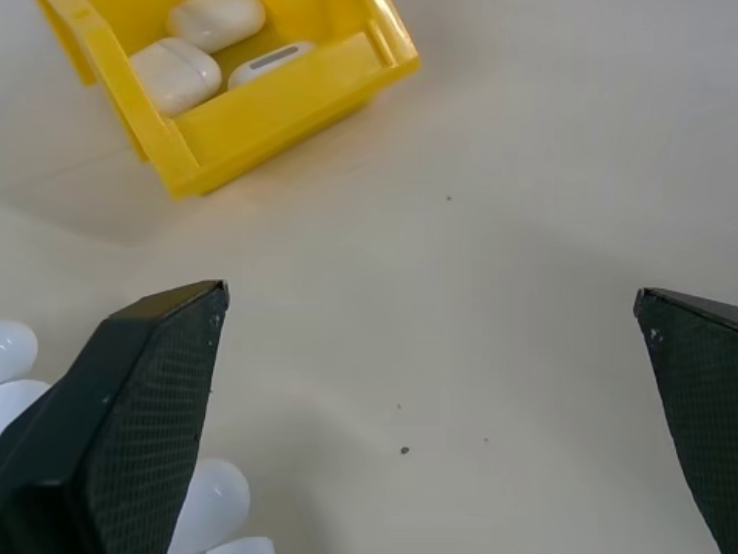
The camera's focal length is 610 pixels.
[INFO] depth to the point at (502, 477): 16 cm.
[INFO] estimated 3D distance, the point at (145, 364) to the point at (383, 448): 12 cm.
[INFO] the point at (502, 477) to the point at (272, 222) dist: 14 cm.
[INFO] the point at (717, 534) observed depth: 8 cm.
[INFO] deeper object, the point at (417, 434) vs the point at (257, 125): The point at (257, 125).
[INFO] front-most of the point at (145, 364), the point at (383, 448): The point at (145, 364).
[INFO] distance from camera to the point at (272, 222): 25 cm.
